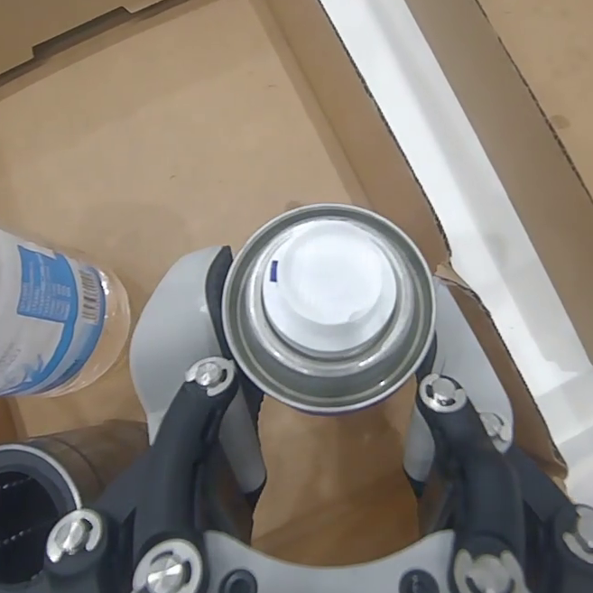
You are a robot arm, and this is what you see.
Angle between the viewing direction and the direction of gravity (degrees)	13 deg
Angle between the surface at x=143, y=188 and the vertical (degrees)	89 deg
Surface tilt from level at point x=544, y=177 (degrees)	84 deg
